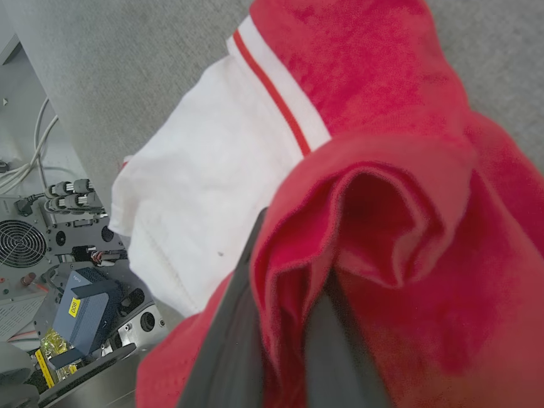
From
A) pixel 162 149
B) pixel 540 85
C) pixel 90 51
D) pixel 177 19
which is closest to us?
pixel 540 85

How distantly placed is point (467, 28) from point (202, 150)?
0.384 feet

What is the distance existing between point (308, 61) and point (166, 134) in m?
0.07

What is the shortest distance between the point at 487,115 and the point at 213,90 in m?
0.11

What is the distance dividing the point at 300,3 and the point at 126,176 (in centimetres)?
11.2

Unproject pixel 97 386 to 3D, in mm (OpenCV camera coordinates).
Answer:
(-170, 179, 301)

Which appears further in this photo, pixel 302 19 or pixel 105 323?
pixel 105 323

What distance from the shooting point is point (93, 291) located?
1.476 ft

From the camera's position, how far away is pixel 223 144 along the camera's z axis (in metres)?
0.13

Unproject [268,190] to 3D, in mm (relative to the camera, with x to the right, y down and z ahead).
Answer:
(-2, -6, 128)

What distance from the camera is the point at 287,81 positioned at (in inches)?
4.72

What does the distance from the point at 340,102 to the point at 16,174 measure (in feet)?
3.36

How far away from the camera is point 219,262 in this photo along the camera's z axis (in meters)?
0.14

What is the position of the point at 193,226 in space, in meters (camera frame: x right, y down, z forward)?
(-0.036, 0.010, 0.144)

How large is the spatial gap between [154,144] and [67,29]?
152 millimetres

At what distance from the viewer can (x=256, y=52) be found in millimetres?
122

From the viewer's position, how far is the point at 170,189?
0.15 m

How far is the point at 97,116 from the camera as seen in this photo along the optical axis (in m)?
0.21

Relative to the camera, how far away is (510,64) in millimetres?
106

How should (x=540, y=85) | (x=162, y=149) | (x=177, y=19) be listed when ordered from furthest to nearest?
1. (x=177, y=19)
2. (x=162, y=149)
3. (x=540, y=85)

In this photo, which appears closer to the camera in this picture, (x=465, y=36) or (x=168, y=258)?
(x=465, y=36)

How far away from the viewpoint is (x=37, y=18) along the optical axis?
240 millimetres

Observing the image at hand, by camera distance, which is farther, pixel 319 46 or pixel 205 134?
pixel 205 134
